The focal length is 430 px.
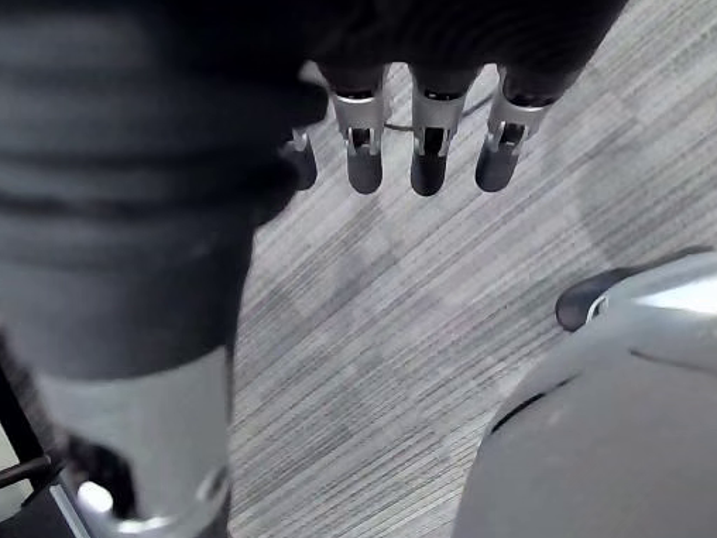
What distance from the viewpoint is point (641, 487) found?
0.123m

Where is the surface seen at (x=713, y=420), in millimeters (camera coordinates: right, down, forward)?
(110, 47, 128)

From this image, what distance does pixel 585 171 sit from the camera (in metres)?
0.533

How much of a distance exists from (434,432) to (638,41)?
1.900ft

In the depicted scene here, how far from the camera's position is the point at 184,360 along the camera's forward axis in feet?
0.219

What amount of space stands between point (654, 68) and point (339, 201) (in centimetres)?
43.9

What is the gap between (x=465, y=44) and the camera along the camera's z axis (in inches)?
2.92

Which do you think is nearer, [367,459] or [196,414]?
[196,414]

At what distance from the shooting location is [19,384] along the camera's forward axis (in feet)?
3.098

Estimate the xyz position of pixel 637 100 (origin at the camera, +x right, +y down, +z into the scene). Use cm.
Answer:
(33.7, -20.3, 50.9)

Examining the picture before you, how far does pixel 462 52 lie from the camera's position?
7.6cm

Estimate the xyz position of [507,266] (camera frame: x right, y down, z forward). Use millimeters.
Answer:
(203, -4, 577)

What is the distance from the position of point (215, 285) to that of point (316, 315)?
640 millimetres

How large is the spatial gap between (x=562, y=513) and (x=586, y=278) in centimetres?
47.0

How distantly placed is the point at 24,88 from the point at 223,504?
83 millimetres

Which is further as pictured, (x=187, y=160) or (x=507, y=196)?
(x=507, y=196)

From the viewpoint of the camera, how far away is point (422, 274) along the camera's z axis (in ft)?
2.048

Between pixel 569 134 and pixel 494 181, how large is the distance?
45.2 cm

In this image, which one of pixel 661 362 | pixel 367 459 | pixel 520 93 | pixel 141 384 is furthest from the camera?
pixel 367 459

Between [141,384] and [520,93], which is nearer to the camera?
[141,384]

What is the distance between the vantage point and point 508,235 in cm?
57.3

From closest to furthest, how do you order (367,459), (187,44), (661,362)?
(187,44)
(661,362)
(367,459)

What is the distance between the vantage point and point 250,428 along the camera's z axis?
0.764 meters
